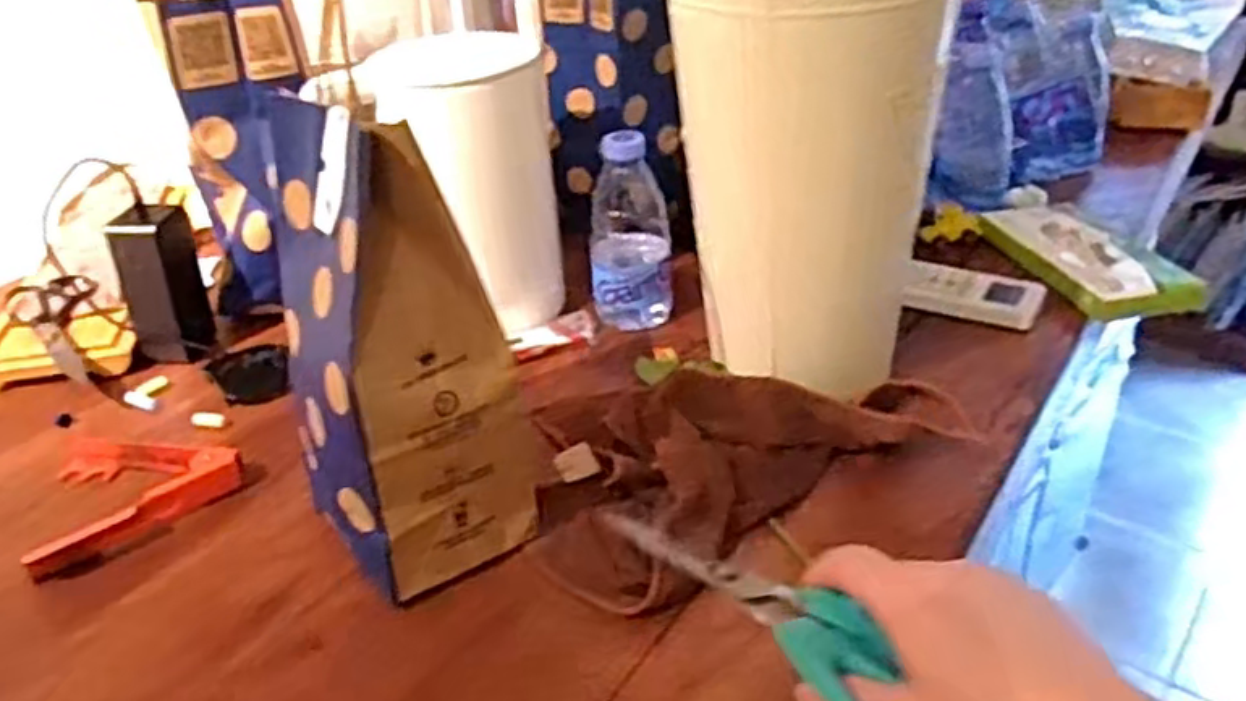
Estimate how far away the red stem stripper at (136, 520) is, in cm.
69.0
